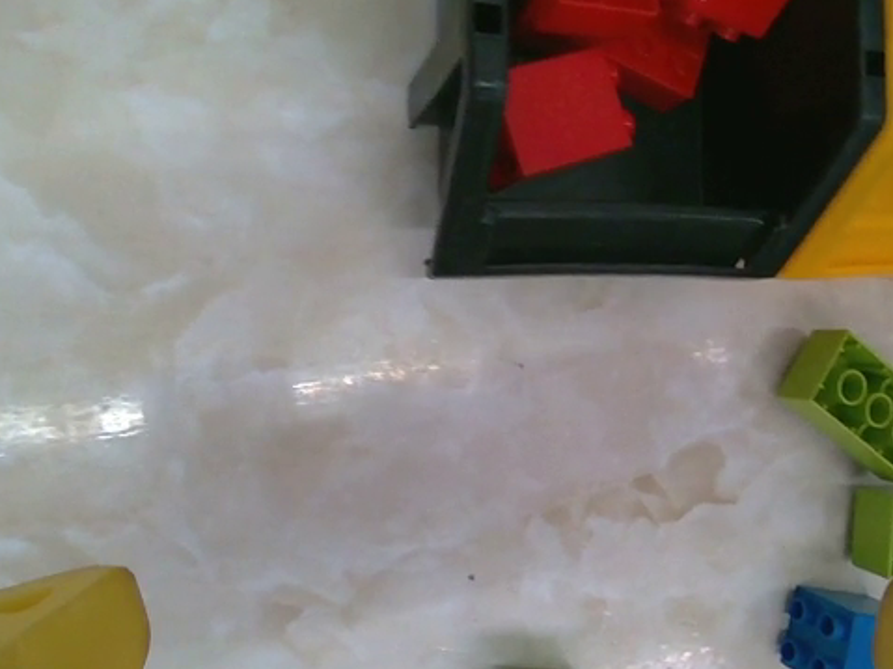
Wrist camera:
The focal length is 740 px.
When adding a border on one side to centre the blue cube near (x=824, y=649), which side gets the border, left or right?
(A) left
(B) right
(B)
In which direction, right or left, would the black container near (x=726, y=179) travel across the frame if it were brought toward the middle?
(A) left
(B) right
(A)
